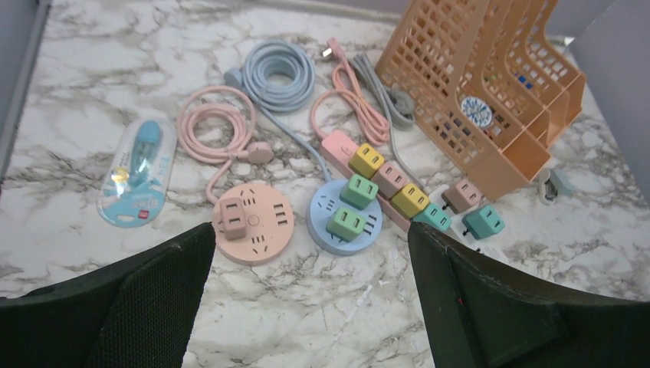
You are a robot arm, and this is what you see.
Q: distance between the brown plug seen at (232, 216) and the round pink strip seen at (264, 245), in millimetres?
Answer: 65
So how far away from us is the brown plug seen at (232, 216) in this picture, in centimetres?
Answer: 38.8
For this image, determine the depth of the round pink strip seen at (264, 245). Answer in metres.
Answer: 0.430
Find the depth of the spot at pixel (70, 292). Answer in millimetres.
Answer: 73
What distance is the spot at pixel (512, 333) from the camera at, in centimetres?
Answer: 6.9
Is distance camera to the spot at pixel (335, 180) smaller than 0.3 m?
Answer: No.
